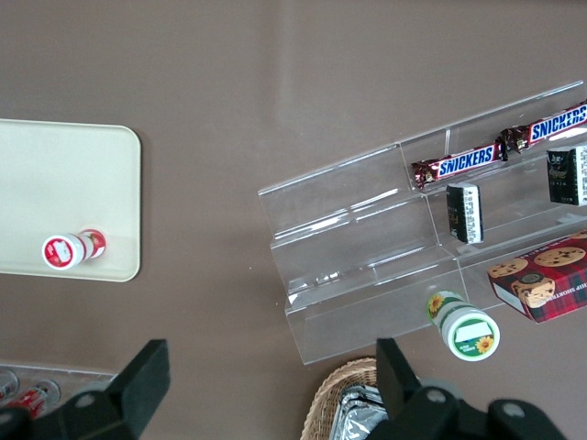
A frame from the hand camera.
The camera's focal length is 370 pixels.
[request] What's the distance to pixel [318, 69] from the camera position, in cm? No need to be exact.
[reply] 56
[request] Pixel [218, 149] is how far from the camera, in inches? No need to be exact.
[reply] 23
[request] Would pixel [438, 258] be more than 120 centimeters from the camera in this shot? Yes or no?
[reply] No
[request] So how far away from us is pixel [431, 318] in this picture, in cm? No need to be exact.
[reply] 42
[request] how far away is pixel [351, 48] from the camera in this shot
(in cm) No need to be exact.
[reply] 55
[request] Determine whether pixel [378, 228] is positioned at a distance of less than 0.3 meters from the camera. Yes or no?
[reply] No
